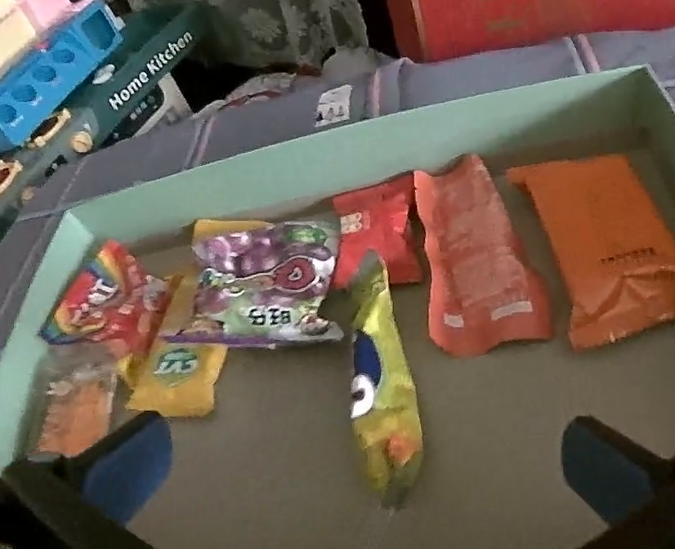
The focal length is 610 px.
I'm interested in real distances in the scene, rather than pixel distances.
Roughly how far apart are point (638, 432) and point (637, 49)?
0.29 m

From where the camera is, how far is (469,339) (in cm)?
27.4

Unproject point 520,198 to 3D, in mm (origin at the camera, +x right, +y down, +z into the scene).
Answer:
(100, -42, 320)

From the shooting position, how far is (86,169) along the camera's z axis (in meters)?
0.56

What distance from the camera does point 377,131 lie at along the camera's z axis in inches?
13.14

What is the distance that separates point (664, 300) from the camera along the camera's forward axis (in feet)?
0.78

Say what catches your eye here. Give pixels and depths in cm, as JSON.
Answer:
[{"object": "yellow-green wrapper", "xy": [382, 389], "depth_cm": 25.5}]

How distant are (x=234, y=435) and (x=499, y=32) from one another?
41.4 centimetres

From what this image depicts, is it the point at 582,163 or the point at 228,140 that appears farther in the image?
the point at 228,140

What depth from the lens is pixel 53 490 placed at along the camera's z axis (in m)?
0.07

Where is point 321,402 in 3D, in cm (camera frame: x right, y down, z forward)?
(-0.8, 6.2, 28.9)

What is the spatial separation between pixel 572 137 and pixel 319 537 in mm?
246

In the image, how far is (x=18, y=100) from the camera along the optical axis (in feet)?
2.52

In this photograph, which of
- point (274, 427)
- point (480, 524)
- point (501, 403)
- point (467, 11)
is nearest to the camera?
point (480, 524)

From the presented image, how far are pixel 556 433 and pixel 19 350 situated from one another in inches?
11.85

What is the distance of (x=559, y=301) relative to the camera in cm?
27.5

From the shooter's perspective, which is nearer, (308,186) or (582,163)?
(582,163)

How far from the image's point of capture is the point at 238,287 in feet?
1.00
